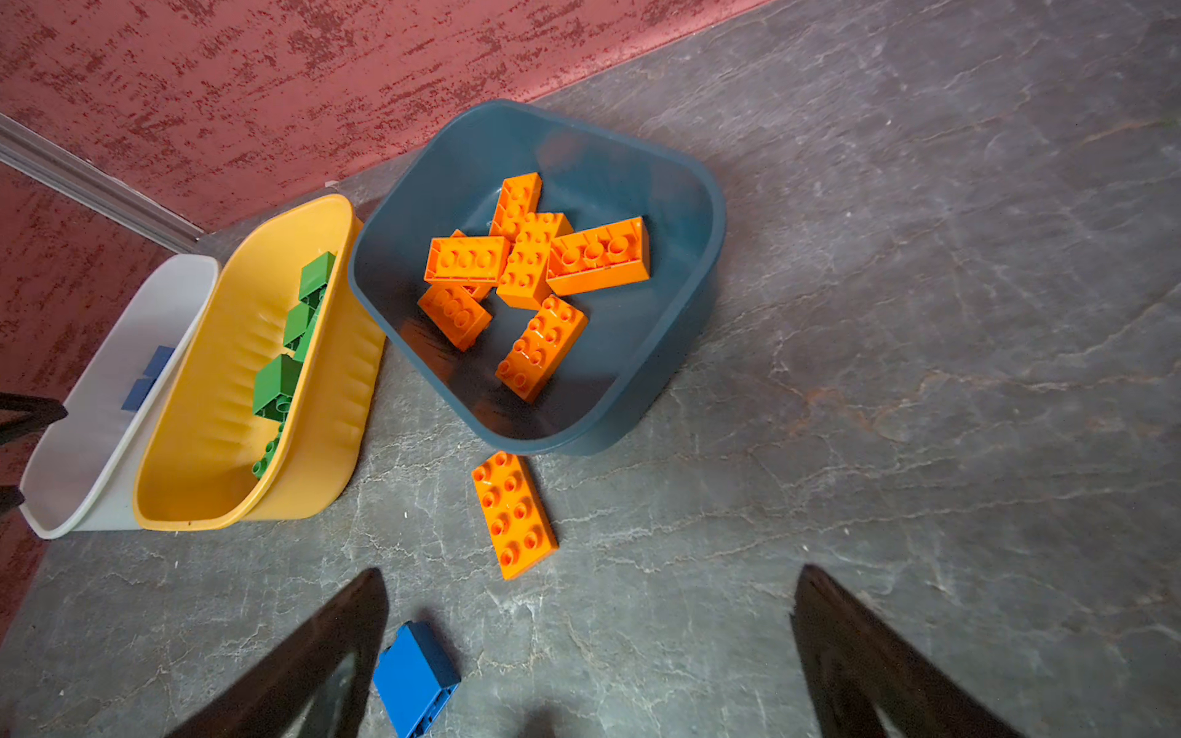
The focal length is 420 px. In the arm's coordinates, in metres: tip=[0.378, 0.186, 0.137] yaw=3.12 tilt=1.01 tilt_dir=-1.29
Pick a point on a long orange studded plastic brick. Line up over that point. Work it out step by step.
Long orange studded plastic brick: pixel (514, 515)
Spot straight below the gripper: (691, 588)
Error right in the image ≈ -0.090 m
Error up in the image ≈ 0.034 m
Image right, in the arm's axes = (cos(yaw), sin(yaw)) = (cos(3.12), sin(3.12)) = (-1.000, 0.022)
Image up, in the arm's axes = (-sin(yaw), cos(yaw)) = (-0.022, -1.000)
Move = error right · image right + error up · image up = -0.090 · (-1.000, 0.022) + 0.034 · (-0.022, -1.000) = (0.089, -0.036) m
New position = tip + move = (0.378, 0.186) + (0.089, -0.036) = (0.467, 0.150) m
Length of the move = √(0.089² + (-0.036)²) = 0.096 m
Lined up before the move (within 0.02 m)? 0.096 ≥ 0.02, so no
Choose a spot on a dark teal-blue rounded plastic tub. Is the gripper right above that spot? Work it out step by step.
Dark teal-blue rounded plastic tub: pixel (715, 210)
Spot straight below the gripper: (691, 588)
Error right in the image ≈ 0.043 m
Error up in the image ≈ 0.142 m
Image right, in the arm's axes = (cos(yaw), sin(yaw)) = (cos(3.12), sin(3.12)) = (-1.000, 0.022)
Image up, in the arm's axes = (-sin(yaw), cos(yaw)) = (-0.022, -1.000)
Move = error right · image right + error up · image up = 0.043 · (-1.000, 0.022) + 0.142 · (-0.022, -1.000) = (-0.046, -0.141) m
New position = tip + move = (0.378, 0.186) + (-0.046, -0.141) = (0.332, 0.045) m
Length of the move = √((-0.046)² + (-0.141)²) = 0.148 m
Lined up (within 0.02 m)? 0.148 ≥ 0.02, so no
